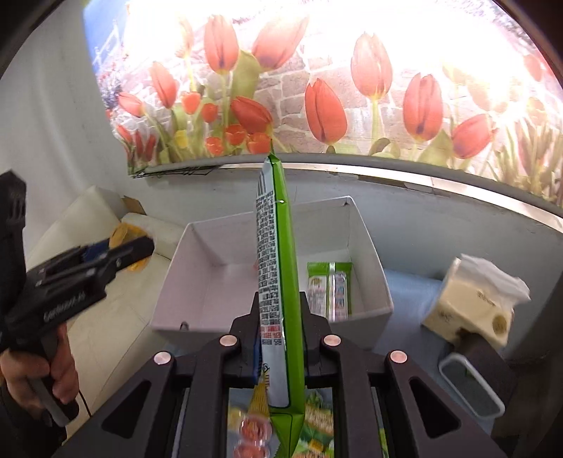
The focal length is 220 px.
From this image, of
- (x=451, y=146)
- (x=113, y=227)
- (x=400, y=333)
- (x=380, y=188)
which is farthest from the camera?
(x=113, y=227)

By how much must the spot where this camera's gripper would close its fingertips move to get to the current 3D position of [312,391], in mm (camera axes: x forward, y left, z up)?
(108, -45, -160)

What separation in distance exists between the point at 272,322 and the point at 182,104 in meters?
0.48

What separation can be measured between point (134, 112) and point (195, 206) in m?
0.38

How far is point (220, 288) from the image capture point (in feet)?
1.31

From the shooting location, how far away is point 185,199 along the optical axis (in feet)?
2.25

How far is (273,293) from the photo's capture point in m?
0.07

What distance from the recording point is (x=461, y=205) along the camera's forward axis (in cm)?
27.5

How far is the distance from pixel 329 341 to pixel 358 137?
11.50 inches

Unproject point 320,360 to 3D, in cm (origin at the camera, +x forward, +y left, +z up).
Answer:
(7.0, -1.6, -4.3)

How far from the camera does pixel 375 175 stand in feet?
1.14

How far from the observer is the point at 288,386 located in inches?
2.45

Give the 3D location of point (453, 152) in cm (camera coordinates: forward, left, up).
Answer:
(20.7, -24.5, 12.7)

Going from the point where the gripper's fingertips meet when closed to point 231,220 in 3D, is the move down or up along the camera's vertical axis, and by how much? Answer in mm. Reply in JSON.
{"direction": "up", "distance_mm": 76}

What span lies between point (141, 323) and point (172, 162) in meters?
0.62

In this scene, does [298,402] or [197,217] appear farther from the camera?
[197,217]

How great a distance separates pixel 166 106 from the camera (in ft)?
1.27

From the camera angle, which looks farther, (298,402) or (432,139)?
(432,139)

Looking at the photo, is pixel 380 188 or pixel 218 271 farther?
pixel 218 271

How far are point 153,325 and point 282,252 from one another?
9.53 inches

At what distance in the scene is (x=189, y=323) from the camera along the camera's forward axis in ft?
1.03

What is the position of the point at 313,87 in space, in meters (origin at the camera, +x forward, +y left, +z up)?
(0.250, -0.051, 0.225)

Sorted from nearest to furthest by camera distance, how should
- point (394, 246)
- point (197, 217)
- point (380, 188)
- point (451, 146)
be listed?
point (451, 146), point (380, 188), point (394, 246), point (197, 217)

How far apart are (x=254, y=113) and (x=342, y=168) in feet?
0.62

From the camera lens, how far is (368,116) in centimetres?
24.4

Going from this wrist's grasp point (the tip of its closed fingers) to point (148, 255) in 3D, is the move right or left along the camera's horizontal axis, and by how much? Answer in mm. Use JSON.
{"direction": "left", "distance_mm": 109}

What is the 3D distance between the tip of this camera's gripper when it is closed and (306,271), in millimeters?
262
